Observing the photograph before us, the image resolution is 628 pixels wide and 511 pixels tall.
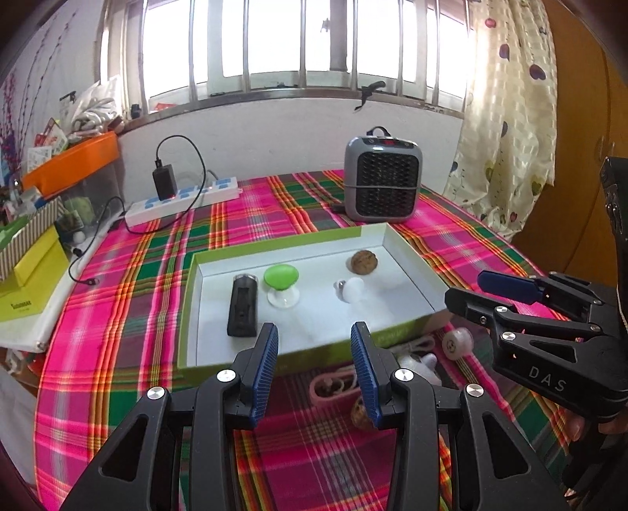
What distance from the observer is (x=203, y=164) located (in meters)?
0.52

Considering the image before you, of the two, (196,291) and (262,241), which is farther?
(262,241)

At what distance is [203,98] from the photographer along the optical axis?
17.76 inches

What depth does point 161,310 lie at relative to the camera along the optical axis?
8.99 inches

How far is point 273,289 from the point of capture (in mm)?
248

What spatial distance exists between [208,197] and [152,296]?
9.86 inches

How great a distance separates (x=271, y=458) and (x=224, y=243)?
27.3 centimetres

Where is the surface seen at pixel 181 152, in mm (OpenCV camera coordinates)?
(-336, -291, 497)

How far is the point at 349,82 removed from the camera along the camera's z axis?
19.52 inches

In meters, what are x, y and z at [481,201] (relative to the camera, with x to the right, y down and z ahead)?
(0.566, -0.222, 0.654)

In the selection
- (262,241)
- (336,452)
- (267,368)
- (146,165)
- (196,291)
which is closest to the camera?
(267,368)

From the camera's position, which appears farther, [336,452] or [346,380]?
[346,380]

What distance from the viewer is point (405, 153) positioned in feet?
0.95

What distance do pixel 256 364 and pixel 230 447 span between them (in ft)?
0.12

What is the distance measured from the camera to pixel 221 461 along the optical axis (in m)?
0.04

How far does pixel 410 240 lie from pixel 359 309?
0.506ft

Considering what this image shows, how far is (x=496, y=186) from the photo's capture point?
2.025 ft
